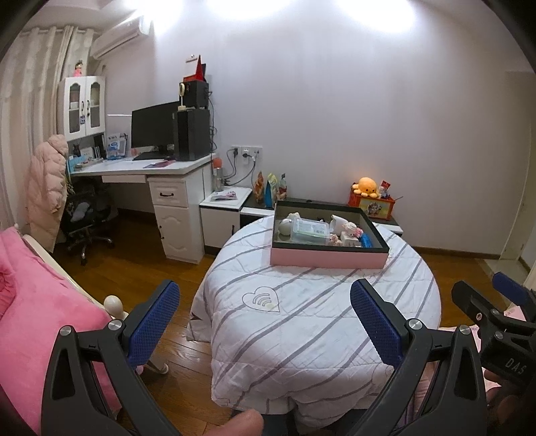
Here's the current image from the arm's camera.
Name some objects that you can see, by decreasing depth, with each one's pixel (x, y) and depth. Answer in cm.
- black computer monitor: [152, 126]; 143.3 cm
- orange octopus plush: [366, 187]; 133.7 cm
- black speaker: [192, 141]; 130.3 cm
- black speaker: [196, 95]; 118.1 cm
- white plush toy: [350, 229]; 50.3 cm
- clear plastic container: [303, 230]; 46.1 cm
- pink box: [283, 253]; 44.2 cm

